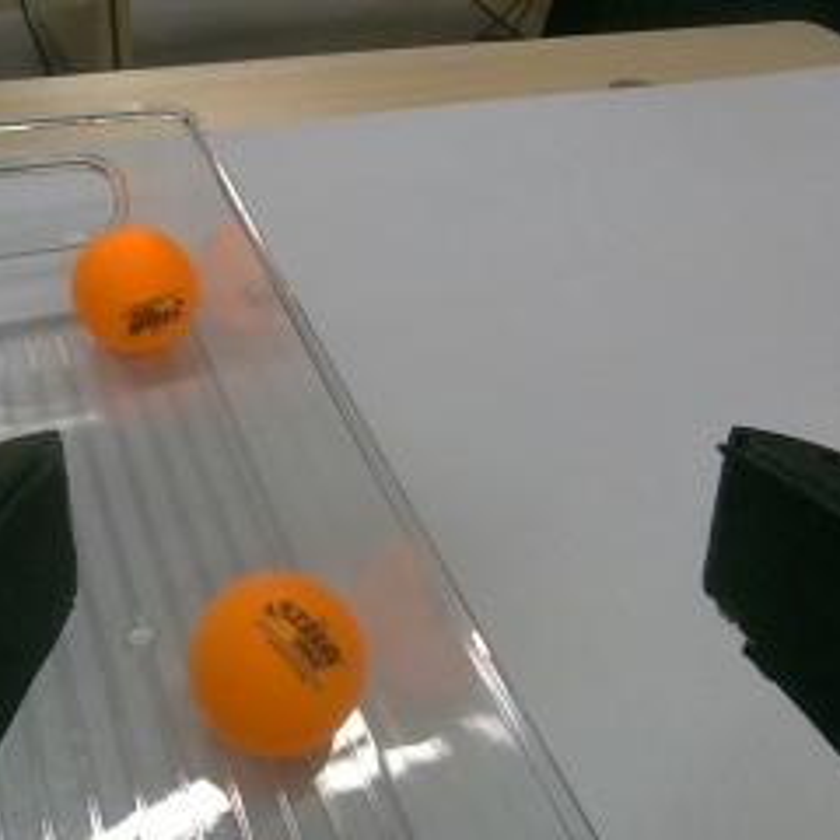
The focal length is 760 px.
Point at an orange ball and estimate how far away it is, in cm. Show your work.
Location: (274, 638)
Opposite edges: (213, 728), (342, 599)
Apparent size = sqrt((342 - 213)^2 + (728 - 599)^2) = 182 px
True size ≈ 3.8 cm
Depth = focal length * true size / apparent size = 760 * 3.8 / 182 = 15.9 cm
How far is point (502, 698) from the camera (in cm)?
12.6
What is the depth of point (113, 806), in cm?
17.3
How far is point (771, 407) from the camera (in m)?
0.285
